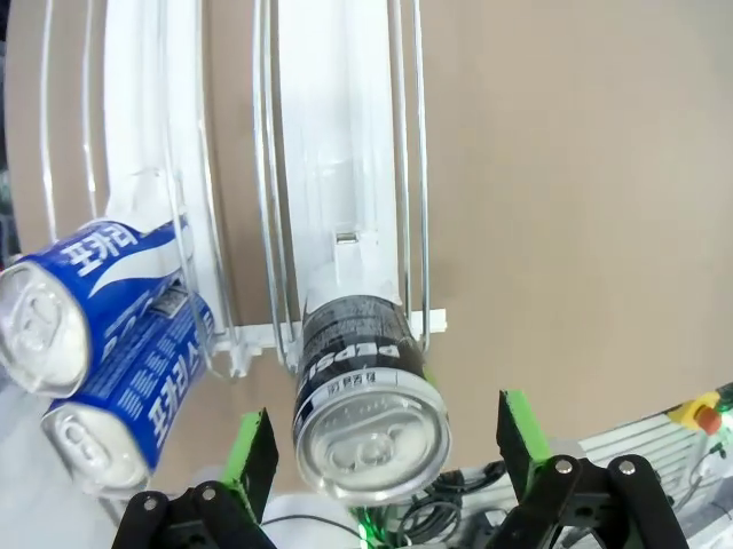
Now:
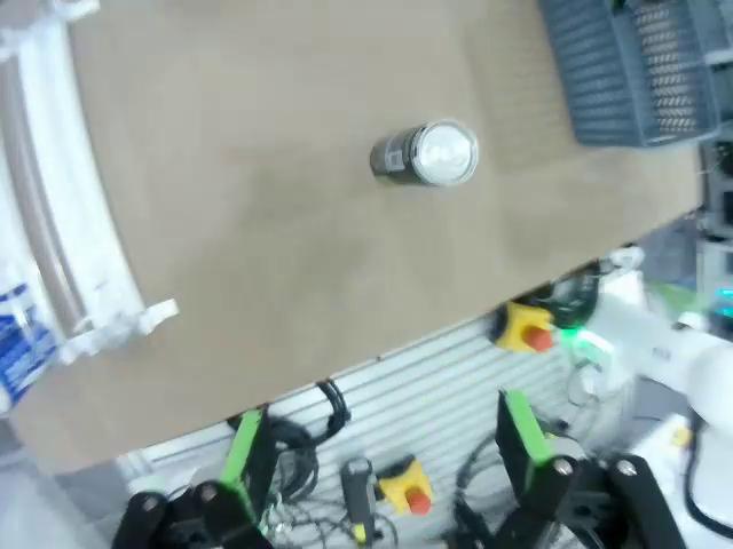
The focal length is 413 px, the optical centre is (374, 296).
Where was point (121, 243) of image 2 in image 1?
[396, 202]
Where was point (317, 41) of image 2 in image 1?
[687, 44]
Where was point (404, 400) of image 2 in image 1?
hidden
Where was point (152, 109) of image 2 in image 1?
[500, 20]
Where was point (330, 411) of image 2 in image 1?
[495, 456]
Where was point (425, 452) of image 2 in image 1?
hidden
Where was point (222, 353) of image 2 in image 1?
[477, 399]
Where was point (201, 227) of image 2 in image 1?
[523, 219]
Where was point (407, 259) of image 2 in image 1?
[691, 326]
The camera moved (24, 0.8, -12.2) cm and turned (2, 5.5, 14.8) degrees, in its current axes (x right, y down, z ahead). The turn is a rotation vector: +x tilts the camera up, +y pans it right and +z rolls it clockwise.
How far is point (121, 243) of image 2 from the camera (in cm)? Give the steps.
Match in image 1: (396, 202)
Lens distortion: too large to triangulate
Depth by eye ≈ 37.7 cm
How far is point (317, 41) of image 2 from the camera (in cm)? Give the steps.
Match in image 1: (687, 44)
Lens distortion: too large to triangulate
Depth by eye ≈ 38.1 cm
